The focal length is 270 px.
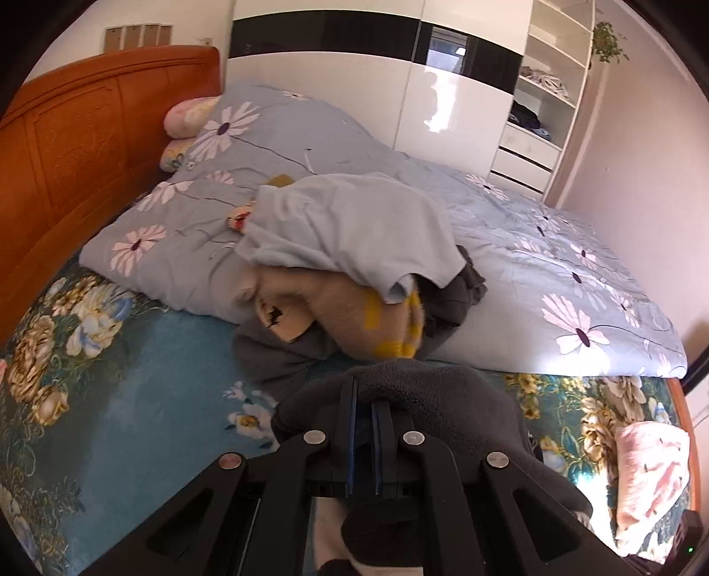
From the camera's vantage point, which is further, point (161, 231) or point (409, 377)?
point (161, 231)

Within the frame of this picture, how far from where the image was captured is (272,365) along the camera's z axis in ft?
1.072

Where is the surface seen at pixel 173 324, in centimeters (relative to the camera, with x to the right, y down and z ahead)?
(-30.0, 2.9, 37.3)

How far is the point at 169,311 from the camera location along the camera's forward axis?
38.9cm

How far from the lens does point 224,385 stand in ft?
1.076

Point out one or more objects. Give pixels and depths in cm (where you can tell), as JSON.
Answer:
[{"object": "daisy-print duvet", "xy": [553, 266], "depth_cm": 56.5}, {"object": "white wardrobe", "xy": [355, 98], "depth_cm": 111.0}, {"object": "dark fleece garment", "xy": [434, 399], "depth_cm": 10.3}, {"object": "orange headboard", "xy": [88, 133]}]

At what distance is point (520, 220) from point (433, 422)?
87.5 cm

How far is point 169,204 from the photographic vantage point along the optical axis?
19.01 inches

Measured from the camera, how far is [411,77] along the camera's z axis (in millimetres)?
987

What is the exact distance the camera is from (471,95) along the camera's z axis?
998 mm

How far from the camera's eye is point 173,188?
0.510 meters

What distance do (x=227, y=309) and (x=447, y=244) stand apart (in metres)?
0.328

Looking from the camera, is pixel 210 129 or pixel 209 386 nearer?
pixel 209 386

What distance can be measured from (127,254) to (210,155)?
1.236ft

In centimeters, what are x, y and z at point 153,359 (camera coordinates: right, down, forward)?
(-31.3, 7.9, 32.7)

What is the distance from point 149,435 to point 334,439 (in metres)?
0.344

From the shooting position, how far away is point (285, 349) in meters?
0.325

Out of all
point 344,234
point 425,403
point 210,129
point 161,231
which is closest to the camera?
point 425,403
